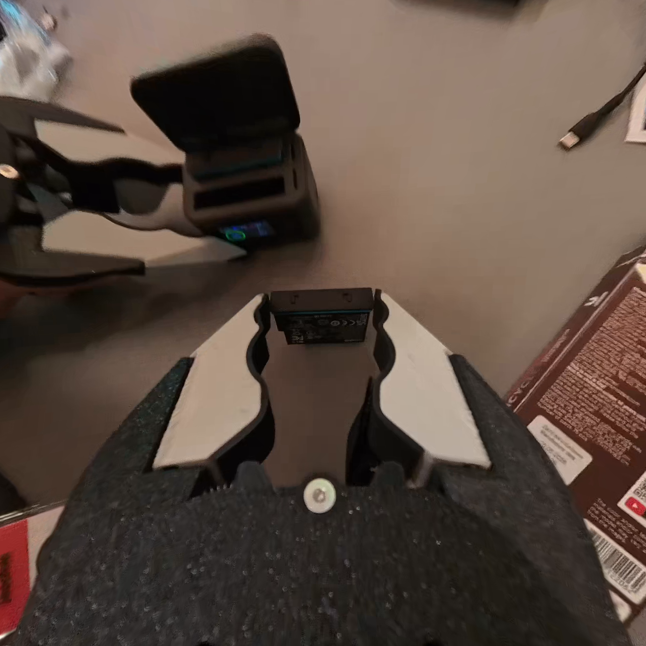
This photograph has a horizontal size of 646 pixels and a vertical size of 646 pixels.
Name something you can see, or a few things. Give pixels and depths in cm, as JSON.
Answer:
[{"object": "black battery", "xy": [321, 314], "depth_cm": 14.6}]

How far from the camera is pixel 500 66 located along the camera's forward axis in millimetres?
191

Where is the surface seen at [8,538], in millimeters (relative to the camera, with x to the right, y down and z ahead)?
(-181, 124, 156)

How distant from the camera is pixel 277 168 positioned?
0.15m

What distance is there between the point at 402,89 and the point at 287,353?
21.2cm

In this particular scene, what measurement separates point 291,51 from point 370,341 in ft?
0.80

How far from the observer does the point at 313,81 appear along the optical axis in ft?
0.70

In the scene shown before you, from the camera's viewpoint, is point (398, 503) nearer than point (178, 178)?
Yes

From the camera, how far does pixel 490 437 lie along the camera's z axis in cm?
6.6

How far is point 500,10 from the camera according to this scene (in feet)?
0.64

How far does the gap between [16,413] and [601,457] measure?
1.296ft

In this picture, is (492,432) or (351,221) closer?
(492,432)

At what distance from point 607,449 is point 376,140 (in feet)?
0.76

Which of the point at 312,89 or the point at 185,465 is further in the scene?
the point at 312,89

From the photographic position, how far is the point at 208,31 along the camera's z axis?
0.24 m

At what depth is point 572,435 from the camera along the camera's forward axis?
0.14 m

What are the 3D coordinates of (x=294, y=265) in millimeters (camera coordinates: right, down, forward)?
(-21, -42, 197)

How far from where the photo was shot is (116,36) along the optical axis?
0.25 metres
